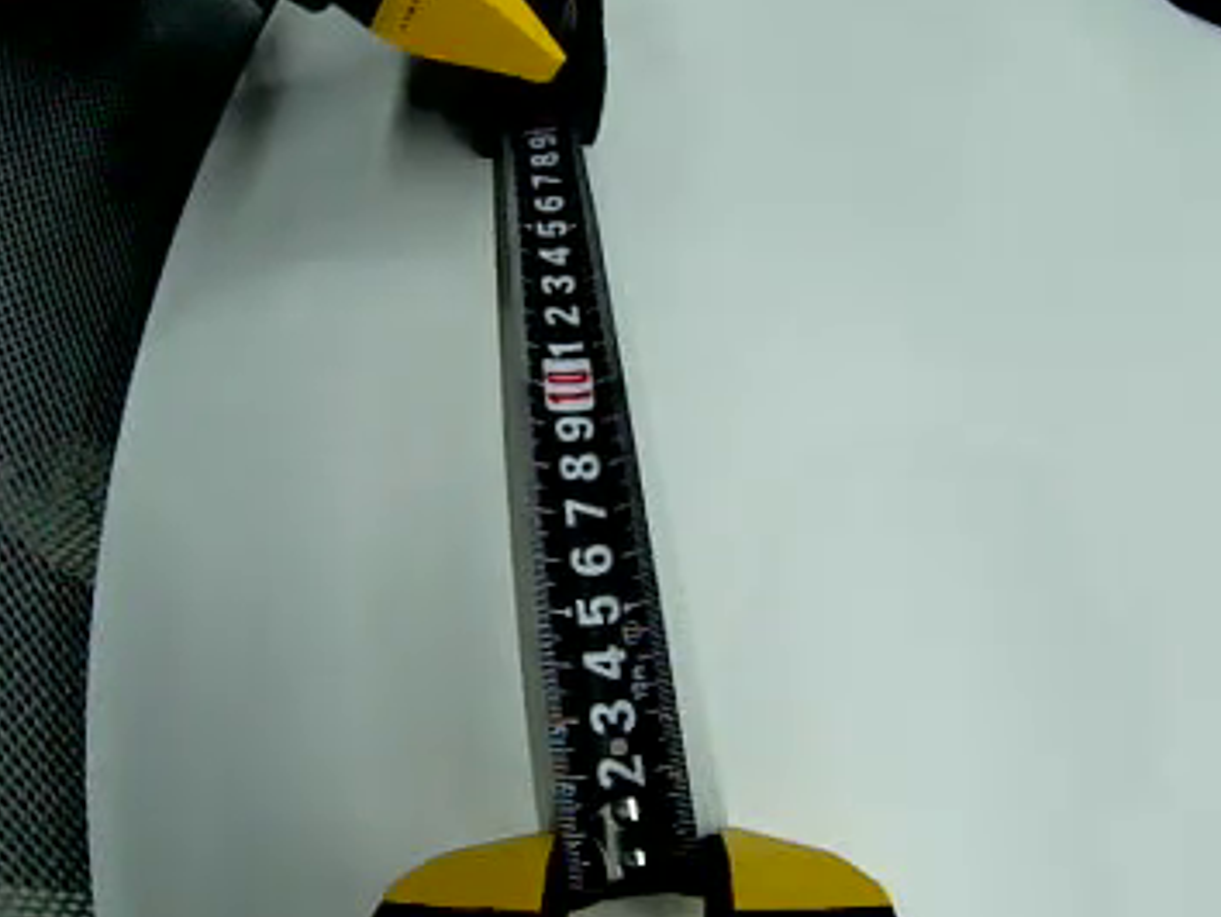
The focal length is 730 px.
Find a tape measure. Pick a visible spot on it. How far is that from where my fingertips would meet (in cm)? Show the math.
Where the fingertips would meet: pixel (658, 804), depth ~ 12.5 cm
Tape measure: pixel (598, 646), depth ~ 12.1 cm
Forward = object depth - fingertip depth = 12.1 - 12.5 = -0.4 cm
Right of the fingertips ~ -1.1 cm
Down from the fingertips ~ -3.2 cm
Distance = sqrt(forward**2 + right**2 + down**2) = sqrt((-0.4)**2 + (-1.1)**2 + (-3.2)**2) = 3.4 cm
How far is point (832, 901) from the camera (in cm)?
8.2
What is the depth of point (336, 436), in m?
0.165
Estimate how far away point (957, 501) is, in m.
0.158
